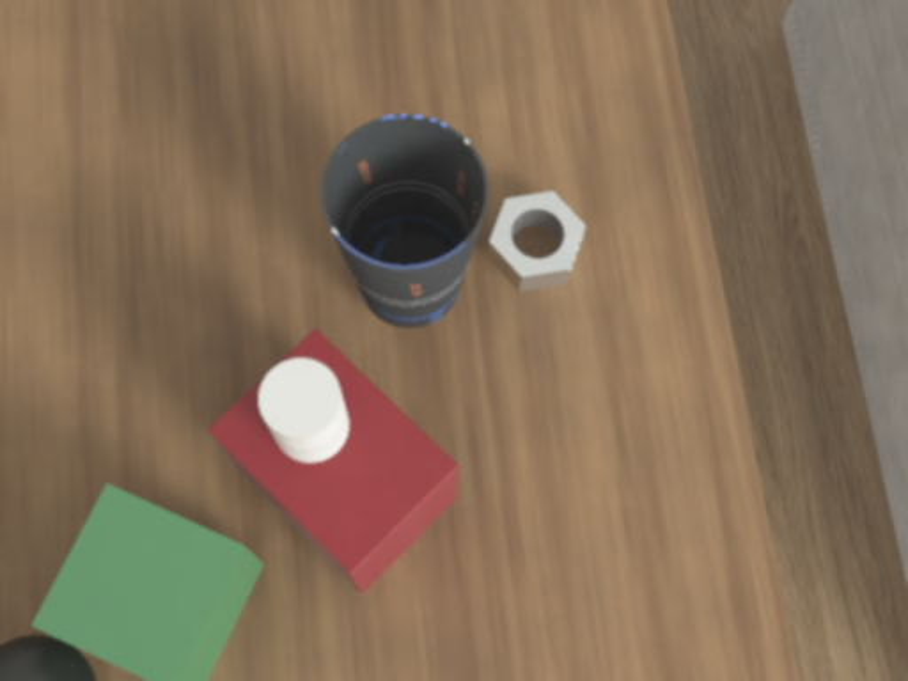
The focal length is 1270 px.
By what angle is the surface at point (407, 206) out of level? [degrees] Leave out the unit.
85

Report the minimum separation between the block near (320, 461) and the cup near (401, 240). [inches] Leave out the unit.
1

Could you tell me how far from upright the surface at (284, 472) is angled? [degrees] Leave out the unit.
90

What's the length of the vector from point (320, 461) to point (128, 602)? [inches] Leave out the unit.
3

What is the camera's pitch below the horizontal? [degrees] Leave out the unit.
73

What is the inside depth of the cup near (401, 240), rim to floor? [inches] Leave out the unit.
3

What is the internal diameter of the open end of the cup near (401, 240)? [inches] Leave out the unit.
2

